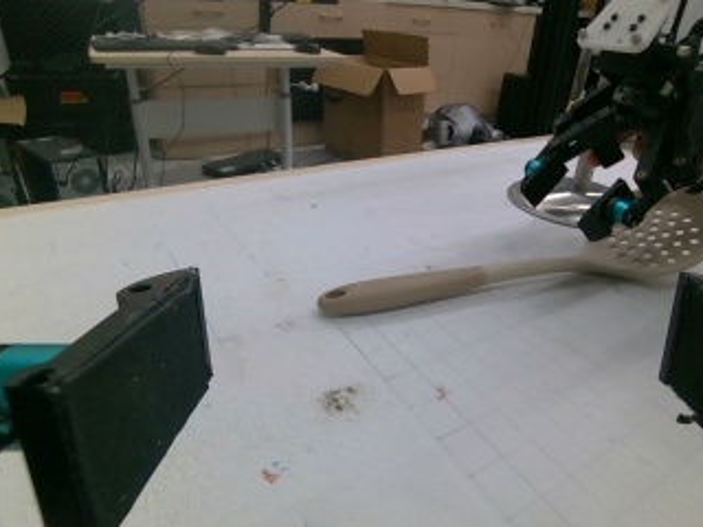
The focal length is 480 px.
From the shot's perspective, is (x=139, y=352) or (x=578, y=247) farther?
(x=578, y=247)

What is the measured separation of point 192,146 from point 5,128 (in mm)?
771

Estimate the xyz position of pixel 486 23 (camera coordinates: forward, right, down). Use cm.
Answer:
(303.7, 88.2, -156.8)

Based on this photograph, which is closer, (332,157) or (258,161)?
(258,161)

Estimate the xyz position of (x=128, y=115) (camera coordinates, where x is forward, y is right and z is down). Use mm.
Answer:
(2517, -1133, -758)

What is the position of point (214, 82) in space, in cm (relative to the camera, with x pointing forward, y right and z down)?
(226.0, -63.2, -84.1)

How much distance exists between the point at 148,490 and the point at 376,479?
9.8 cm

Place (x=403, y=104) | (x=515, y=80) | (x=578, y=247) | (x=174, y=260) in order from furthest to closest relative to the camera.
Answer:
(x=515, y=80) → (x=403, y=104) → (x=578, y=247) → (x=174, y=260)

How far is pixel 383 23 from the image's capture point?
8.963 ft

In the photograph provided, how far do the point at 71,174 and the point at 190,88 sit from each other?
2.714 ft

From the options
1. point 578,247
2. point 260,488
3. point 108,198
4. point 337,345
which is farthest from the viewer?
point 108,198

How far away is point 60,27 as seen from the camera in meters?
2.471

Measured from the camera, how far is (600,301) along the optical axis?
1.118 ft

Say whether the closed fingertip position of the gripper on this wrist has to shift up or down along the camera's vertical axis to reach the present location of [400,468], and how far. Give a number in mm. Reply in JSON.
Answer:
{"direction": "down", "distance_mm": 87}

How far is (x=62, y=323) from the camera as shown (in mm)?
309

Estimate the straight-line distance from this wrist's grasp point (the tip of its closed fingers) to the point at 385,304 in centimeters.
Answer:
21.3

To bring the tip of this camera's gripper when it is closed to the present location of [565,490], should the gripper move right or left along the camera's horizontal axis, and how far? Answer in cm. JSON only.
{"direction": "right", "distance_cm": 7.8}

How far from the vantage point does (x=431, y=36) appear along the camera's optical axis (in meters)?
2.901

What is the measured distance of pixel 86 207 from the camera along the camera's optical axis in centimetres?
46.4

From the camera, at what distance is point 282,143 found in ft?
6.956

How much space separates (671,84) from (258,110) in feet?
6.620

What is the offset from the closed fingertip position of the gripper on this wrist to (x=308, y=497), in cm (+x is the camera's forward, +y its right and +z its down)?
(9.3, -3.6, 9.3)

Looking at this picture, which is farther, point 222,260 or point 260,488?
point 222,260

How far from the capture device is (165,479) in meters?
0.213

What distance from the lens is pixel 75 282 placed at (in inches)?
13.81

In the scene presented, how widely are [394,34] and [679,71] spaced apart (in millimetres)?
2407

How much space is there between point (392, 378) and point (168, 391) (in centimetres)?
19.8
